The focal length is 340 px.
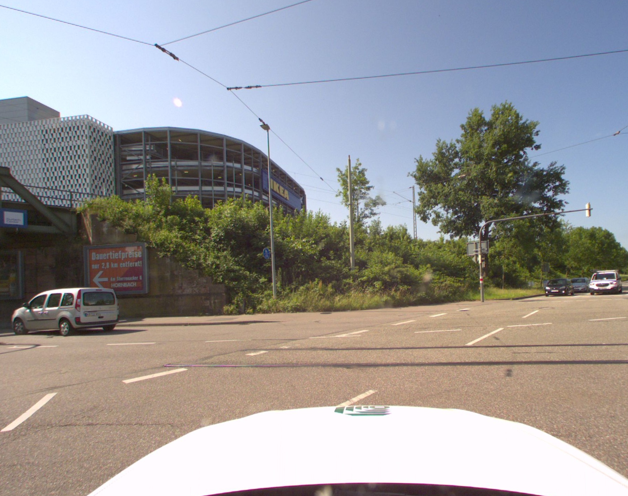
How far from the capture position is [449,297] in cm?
2350

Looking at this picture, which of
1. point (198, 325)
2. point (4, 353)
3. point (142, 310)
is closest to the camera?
point (4, 353)

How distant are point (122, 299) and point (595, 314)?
60.1 feet

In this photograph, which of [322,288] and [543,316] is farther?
[322,288]

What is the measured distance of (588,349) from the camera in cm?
572

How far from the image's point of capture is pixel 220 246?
22068 mm

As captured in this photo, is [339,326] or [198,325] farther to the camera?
[198,325]

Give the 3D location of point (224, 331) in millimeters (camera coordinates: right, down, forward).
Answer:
(-3137, 2992, 12494)

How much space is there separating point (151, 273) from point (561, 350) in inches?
784

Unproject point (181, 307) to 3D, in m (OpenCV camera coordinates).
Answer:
(-7.10, 3.27, 19.40)

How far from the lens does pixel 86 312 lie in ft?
44.5

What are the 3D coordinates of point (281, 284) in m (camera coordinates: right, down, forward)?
(-1.76, 2.15, 20.11)

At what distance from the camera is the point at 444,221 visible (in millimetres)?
42468

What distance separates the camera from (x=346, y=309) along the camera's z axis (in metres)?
18.3

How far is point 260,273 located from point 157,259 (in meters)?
5.61

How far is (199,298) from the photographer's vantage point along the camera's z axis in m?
19.2

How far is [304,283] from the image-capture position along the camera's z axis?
20.6 m

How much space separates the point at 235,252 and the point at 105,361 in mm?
14280

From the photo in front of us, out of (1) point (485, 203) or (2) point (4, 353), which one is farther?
(1) point (485, 203)

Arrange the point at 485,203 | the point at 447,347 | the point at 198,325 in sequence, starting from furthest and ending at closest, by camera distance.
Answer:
the point at 485,203, the point at 198,325, the point at 447,347

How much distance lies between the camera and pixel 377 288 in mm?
20311

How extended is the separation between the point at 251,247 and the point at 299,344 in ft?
51.8

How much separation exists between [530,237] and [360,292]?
21293 mm
